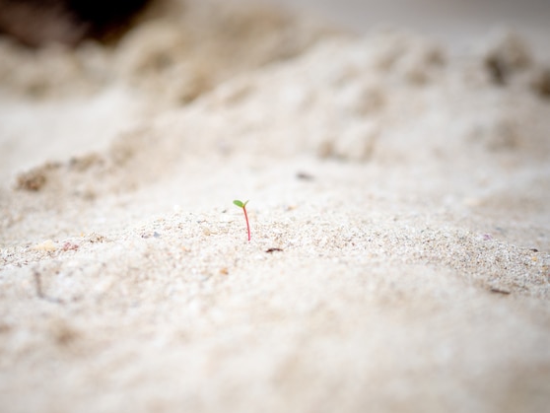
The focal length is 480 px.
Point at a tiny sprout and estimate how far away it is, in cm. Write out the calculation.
Position in the image: (244, 214)
Edge pixels: (238, 199), (249, 240)
Size in pixels = √((249 - 238)² + (240 - 199)²) = 42 px
Real size ≈ 2.5 cm
Depth = focal length · real size / size in pixels = 480 · 2.5 / 42 = 28.6 cm
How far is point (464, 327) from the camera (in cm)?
20.9
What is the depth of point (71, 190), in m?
0.396
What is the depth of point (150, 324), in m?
0.216
